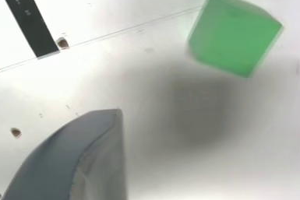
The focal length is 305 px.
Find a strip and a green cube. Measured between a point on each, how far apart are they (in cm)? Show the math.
Strip: at (20, 4), depth ≈ 21.8 cm
Green cube: at (234, 33), depth ≈ 18.9 cm
Gap across the image ≈ 14.6 cm
Depth gap = 21.8 − 18.9 = 2.9 cm
Straight-line distance = √(gap across the image² + depth gap²) = √(14.6² + 2.9²) = 14.9 cm
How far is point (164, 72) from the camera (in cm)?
25.0
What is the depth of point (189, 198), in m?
0.348
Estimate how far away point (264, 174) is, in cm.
32.3
